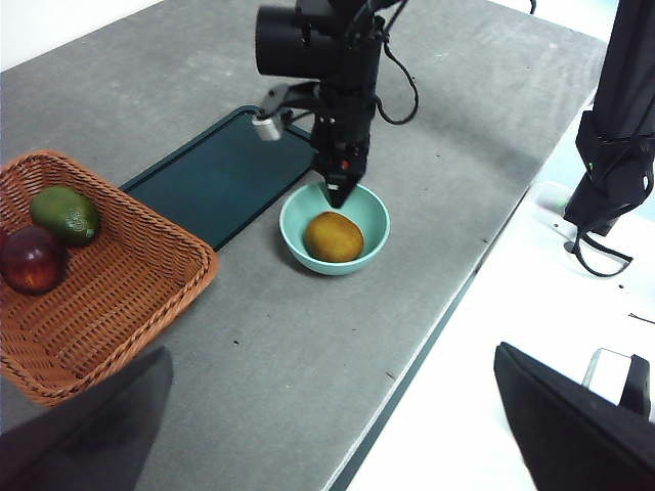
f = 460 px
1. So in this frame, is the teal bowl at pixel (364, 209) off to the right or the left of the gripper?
right
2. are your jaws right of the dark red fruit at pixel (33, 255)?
yes
